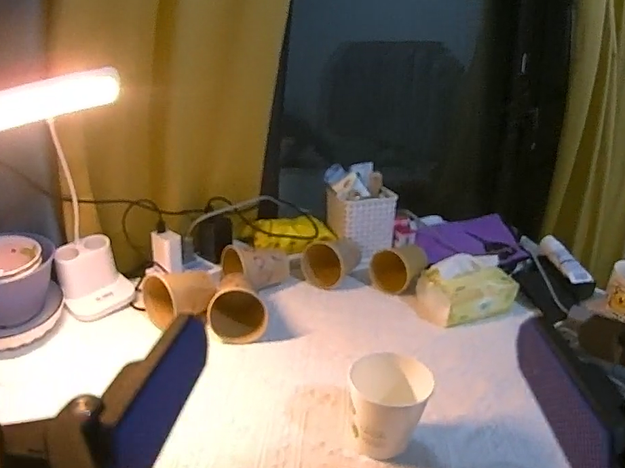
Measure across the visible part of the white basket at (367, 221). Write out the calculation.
Physical span ≈ 11.7 cm
Edges: (362, 199), (362, 266)
Span in pixels = 266 - 199 = 67 px
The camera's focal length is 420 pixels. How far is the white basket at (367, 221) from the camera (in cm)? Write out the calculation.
Depth = focal length × physical span / span in pixels = 420 × 11.7 / 67 = 73.3 cm
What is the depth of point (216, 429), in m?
0.333
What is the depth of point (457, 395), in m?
0.412
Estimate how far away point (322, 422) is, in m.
0.363
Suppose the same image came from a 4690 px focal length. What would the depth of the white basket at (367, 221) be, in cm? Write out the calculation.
Depth = focal length × physical span / span in pixels = 4690 × 11.7 / 67 = 819.0 cm
